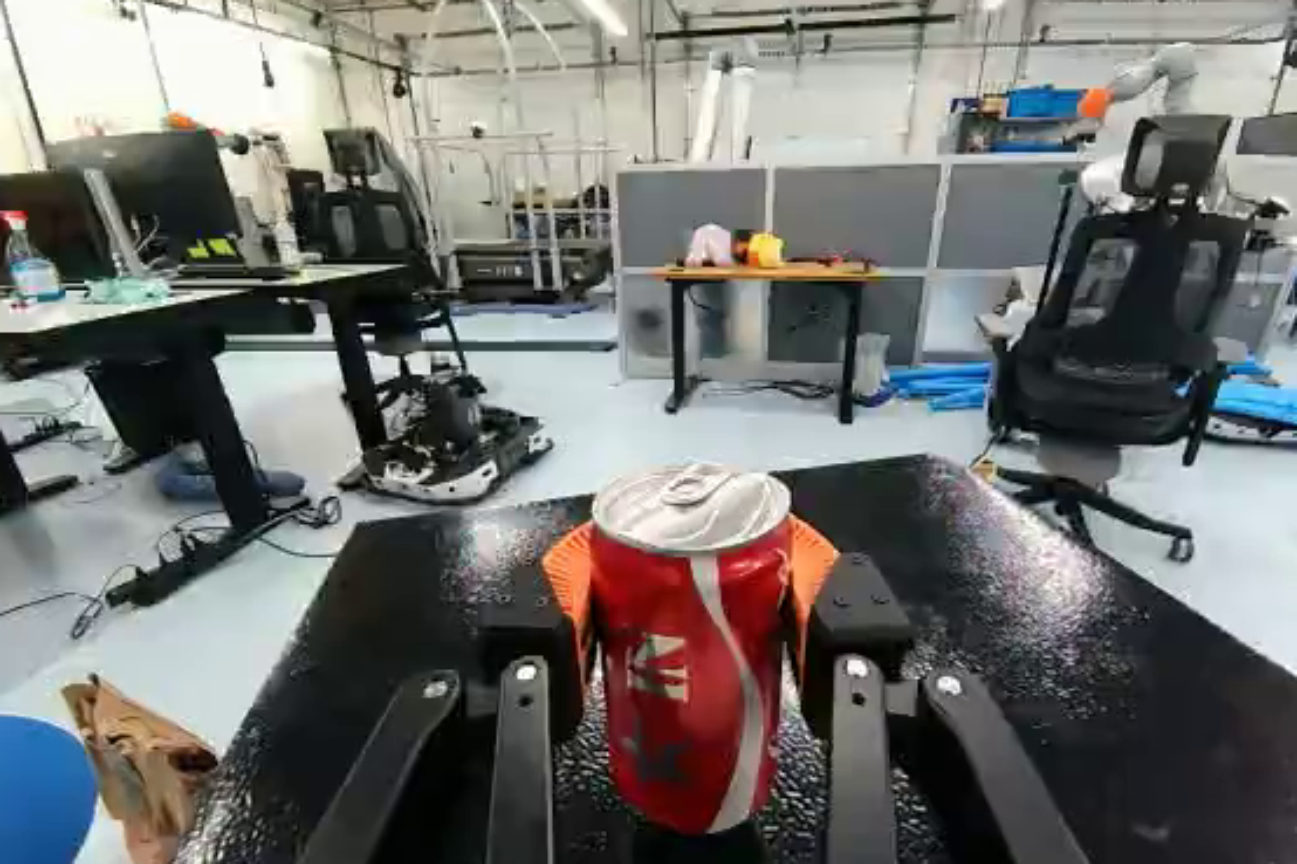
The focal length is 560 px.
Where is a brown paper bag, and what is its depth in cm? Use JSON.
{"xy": [139, 769], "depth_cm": 78.7}
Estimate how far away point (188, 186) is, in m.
1.674
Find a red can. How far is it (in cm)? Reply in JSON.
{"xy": [677, 684], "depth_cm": 15.3}
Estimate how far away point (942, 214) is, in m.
2.848
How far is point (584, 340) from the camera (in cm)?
430.9
